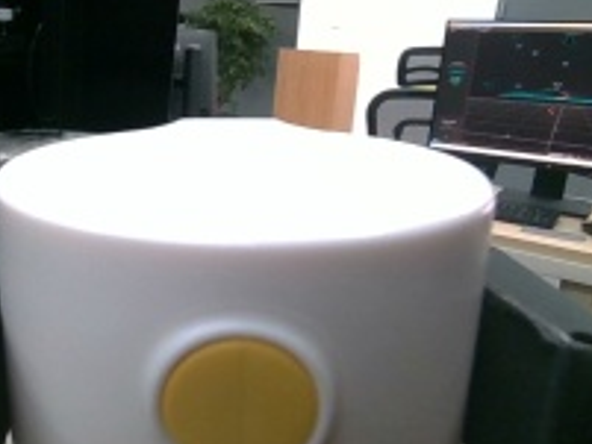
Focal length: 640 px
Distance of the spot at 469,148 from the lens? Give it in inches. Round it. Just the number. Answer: 76
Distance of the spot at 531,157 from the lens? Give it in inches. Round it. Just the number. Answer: 73
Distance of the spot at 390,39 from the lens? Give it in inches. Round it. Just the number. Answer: 142
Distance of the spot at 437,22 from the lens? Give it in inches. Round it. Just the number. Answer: 136
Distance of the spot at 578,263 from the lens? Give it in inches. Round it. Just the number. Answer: 60
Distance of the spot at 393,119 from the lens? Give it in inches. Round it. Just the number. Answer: 105
